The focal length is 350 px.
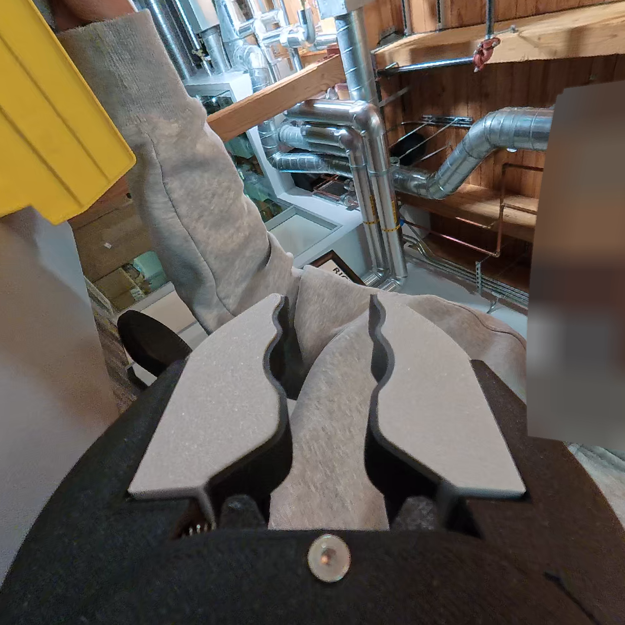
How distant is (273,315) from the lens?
0.111 meters

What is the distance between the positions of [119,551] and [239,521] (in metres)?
0.018

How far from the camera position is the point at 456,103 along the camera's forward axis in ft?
9.653

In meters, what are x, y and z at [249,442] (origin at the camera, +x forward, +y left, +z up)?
(0.071, 0.012, -0.026)

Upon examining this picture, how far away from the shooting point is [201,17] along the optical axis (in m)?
4.371

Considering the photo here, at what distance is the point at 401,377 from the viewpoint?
0.279 feet

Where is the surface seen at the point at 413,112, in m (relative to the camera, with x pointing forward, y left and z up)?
(3.356, -0.994, 1.913)

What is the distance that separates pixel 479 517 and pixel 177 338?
1.106 feet

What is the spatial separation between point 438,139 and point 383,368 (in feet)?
12.355

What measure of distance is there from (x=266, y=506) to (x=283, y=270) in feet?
0.795

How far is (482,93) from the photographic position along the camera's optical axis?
8.869 ft

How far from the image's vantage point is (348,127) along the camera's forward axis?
278.8 centimetres

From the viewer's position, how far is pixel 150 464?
0.069 m

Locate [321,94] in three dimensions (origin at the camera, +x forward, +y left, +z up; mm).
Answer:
(3410, -109, 2085)

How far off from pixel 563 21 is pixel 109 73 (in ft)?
8.560

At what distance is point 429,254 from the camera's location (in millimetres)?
3377

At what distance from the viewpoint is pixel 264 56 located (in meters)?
3.644

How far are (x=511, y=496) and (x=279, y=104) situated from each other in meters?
3.233
